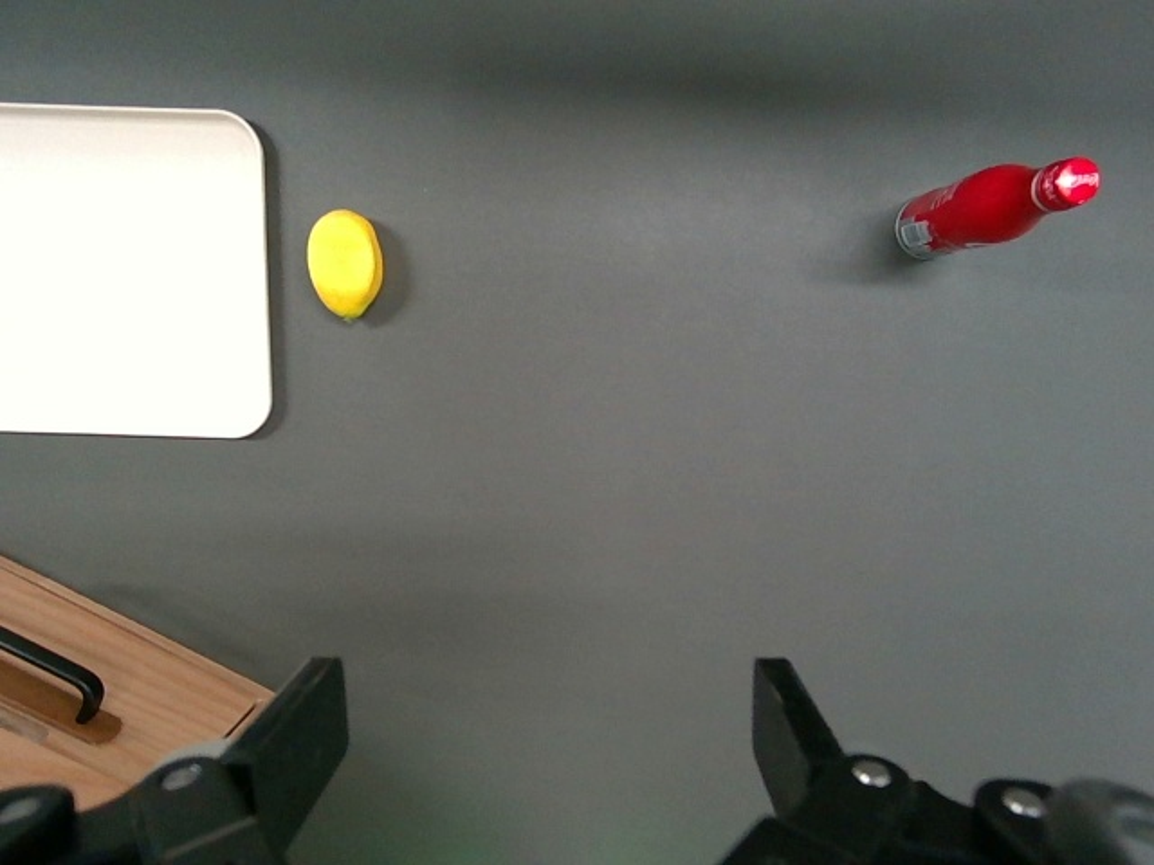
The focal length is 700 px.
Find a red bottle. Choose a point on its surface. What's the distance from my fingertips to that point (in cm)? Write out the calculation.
Where the fingertips would meet: pixel (541, 671), depth ≈ 15.5 cm
Red bottle: pixel (999, 202), depth ≈ 44.7 cm
Forward = object depth - fingertip depth = 44.7 - 15.5 = 29.2 cm
Right of the fingertips ≈ 27.9 cm
Down from the fingertips ≈ -20.3 cm
Total distance = √(forward² + right² + down²) = √(29.2² + 27.9² + (-20.3)²) = 45.2 cm
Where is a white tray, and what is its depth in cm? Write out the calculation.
Pixel: (134, 269)
Opposite edges: (136, 109), (136, 435)
Apparent size = 435 - 109 = 326 px
Physical size ≈ 27.2 cm
Distance = focal length · physical size / apparent size = 700 · 27.2 / 326 = 58.4 cm
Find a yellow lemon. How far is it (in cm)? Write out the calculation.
Pixel: (347, 262)
Opposite edges: (331, 211), (360, 313)
Apparent size = √((360 - 331)² + (313 - 211)²) = 106 px
Physical size ≈ 8.2 cm
Distance = focal length · physical size / apparent size = 700 · 8.2 / 106 = 54.2 cm
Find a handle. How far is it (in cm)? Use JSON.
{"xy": [13, 644], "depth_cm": 49.1}
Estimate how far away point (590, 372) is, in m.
0.600
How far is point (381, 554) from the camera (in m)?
0.622
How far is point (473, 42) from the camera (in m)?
0.562
